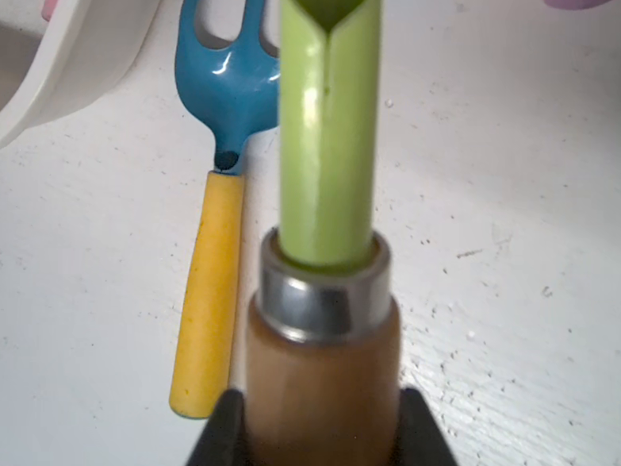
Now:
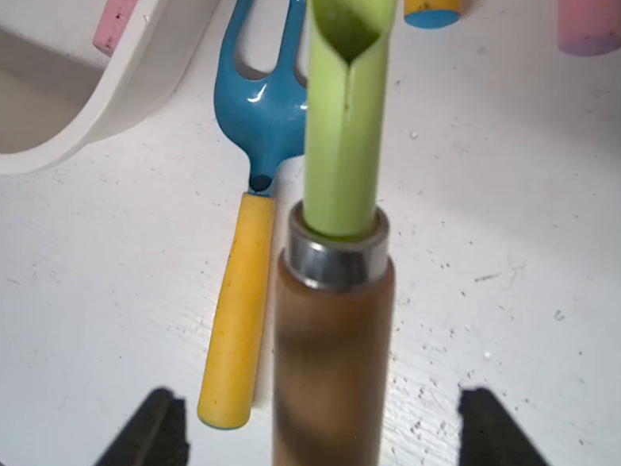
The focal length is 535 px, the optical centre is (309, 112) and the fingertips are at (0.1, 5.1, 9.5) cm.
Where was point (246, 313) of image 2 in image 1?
[216, 299]
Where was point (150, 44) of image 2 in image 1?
[89, 13]
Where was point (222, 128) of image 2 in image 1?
[185, 103]
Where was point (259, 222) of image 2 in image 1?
[227, 202]
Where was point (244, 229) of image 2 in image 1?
[211, 210]
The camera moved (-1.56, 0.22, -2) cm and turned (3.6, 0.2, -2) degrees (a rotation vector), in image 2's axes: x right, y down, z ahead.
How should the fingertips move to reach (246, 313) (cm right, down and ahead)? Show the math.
In image 1: (216, 299)
Lens distortion: small
With the camera's turn undone = (216, 299) rotated by (-3.6, -0.2, 2) degrees = (205, 334)
Disparity in x = 205 - 246 = -41 px
Pixels from centre = 205 - 309 = -104 px
Depth = (focal length * move right - pixels from centre * move ahead) / disparity = (535 * (-1.56) - (-104) * (-2)) / (-41) = (-834.6 - 208) / (-41) = -1042.6 / (-41) = 25.4 cm
Right of the camera ≈ -3.0 cm
Down from the camera ≈ 8.9 cm
From the fingertips = (right, down, depth) - fingertips = (-3.0, 8.9, 25.4) - (0.1, 5.1, 9.5) = (-3.1, 3.8, 15.9) cm
Between the fingers? no
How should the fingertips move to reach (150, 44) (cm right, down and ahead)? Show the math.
In image 1: (89, 13)
Lens distortion: small
With the camera's turn undone = (89, 13) rotated by (-3.6, -0.2, 2) degrees = (92, 40)
Disparity in x = 92 - 150 = -58 px
Pixels from centre = 92 - 309 = -217 px
Depth = (focal length * move right - pixels from centre * move ahead) / disparity = (535 * (-1.56) - (-217) * (-2)) / (-58) = (-834.6 - 434) / (-58) = -1268.6 / (-58) = 21.9 cm
Right of the camera ≈ -6.5 cm
Down from the camera ≈ -2.6 cm
From the fingertips = (right, down, depth) - fingertips = (-6.5, -2.6, 21.9) - (0.1, 5.1, 9.5) = (-6.6, -7.7, 12.4) cm
Between the fingers? no
